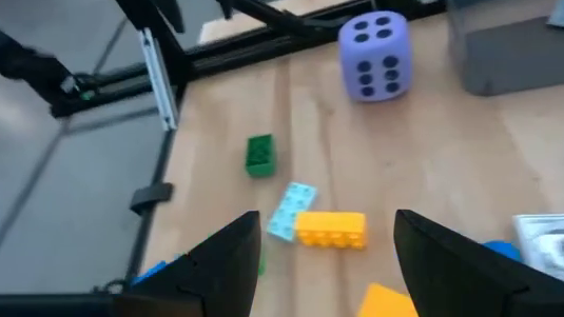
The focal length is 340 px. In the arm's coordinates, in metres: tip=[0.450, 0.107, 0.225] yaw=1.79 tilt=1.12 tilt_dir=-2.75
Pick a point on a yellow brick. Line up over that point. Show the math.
Yellow brick: at (326, 228)
Where the gripper would land: below the picture
Gap right in the picture ~ -0.041 m
Gap up in the picture ~ 0.109 m
Picture right, in the arm's axes = (cos(yaw), sin(yaw)) = (cos(1.79), sin(1.79)) = (-0.217, 0.976)
Picture up, in the arm's axes = (-sin(yaw), cos(yaw)) = (-0.976, -0.217)
Move = gap right * picture right + gap up * picture up = -0.041 * (-0.217, 0.976) + 0.109 * (-0.976, -0.217) = (-0.097, -0.064) m
New position = tip + move = (0.450, 0.107) + (-0.097, -0.064) = (0.353, 0.043) m
Distance to move = sqrt((-0.097)**2 + (-0.064)**2) = 0.116 m
Lined up already (within 0.02 m)? 0.116 >= 0.02, so no
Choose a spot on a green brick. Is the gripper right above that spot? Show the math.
Green brick: at (260, 157)
Where the gripper would land: below the picture
Gap right in the picture ~ -0.116 m
Gap up in the picture ~ 0.220 m
Picture right, in the arm's axes = (cos(yaw), sin(yaw)) = (cos(1.79), sin(1.79)) = (-0.217, 0.976)
Picture up, in the arm's axes = (-sin(yaw), cos(yaw)) = (-0.976, -0.217)
Move = gap right * picture right + gap up * picture up = -0.116 * (-0.217, 0.976) + 0.220 * (-0.976, -0.217) = (-0.190, -0.161) m
New position = tip + move = (0.450, 0.107) + (-0.190, -0.161) = (0.260, -0.054) m
Distance to move = sqrt((-0.190)**2 + (-0.161)**2) = 0.249 m
Lined up (within 0.02 m)? 0.249 >= 0.02, so no
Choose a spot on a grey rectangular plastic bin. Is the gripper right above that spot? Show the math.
Grey rectangular plastic bin: at (527, 43)
Where the gripper would land: below the picture
Gap right in the picture ~ 0.218 m
Gap up in the picture ~ 0.326 m
Picture right, in the arm's axes = (cos(yaw), sin(yaw)) = (cos(1.79), sin(1.79)) = (-0.217, 0.976)
Picture up, in the arm's axes = (-sin(yaw), cos(yaw)) = (-0.976, -0.217)
Move = gap right * picture right + gap up * picture up = 0.218 * (-0.217, 0.976) + 0.326 * (-0.976, -0.217) = (-0.365, 0.142) m
New position = tip + move = (0.450, 0.107) + (-0.365, 0.142) = (0.085, 0.249) m
Distance to move = sqrt((-0.365)**2 + 0.142**2) = 0.392 m
Lined up (within 0.02 m)? 0.392 >= 0.02, so no
